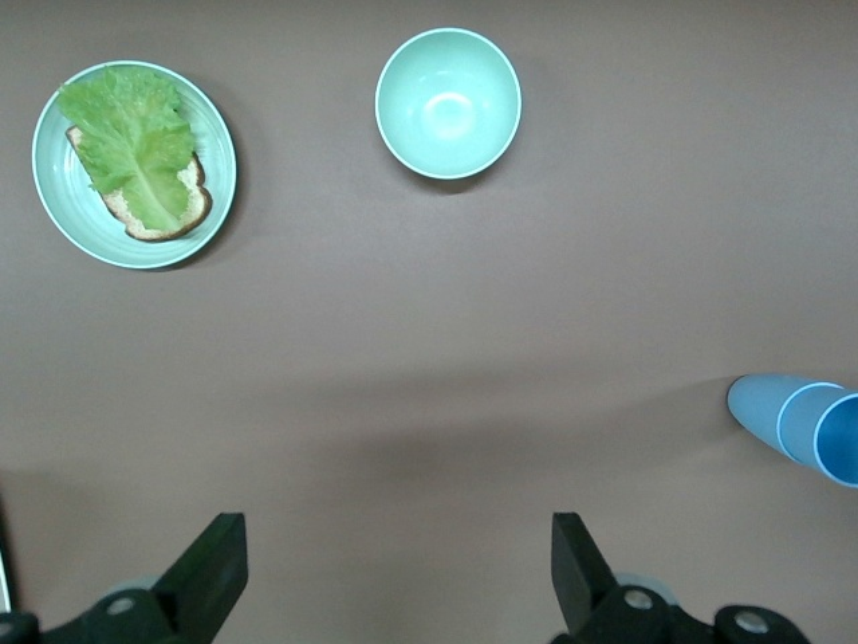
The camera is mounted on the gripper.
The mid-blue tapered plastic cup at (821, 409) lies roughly 16.9 in from the fingertips.
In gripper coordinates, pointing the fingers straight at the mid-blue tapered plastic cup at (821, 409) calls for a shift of 13.2 in right and 1.2 in down.
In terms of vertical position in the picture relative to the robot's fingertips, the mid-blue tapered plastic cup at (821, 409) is further up.
